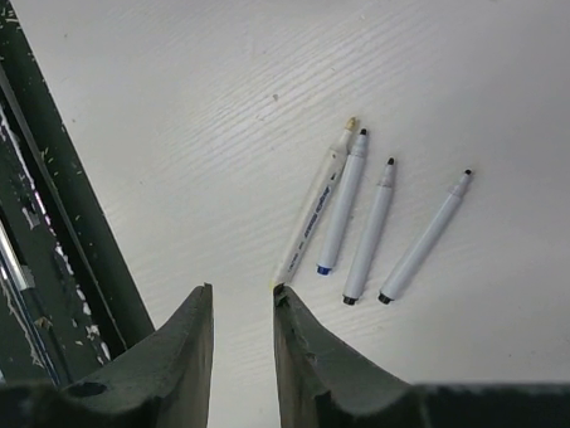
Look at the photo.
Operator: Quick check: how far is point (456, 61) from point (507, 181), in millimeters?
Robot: Approx. 68 millimeters
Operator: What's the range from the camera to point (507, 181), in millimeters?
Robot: Approx. 262 millimeters
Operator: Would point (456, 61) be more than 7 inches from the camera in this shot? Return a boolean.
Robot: True
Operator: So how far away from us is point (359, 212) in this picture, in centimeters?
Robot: Approx. 28.6 centimeters
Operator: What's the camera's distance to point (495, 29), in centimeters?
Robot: Approx. 25.8 centimeters
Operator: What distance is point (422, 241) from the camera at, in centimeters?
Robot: Approx. 27.6 centimeters
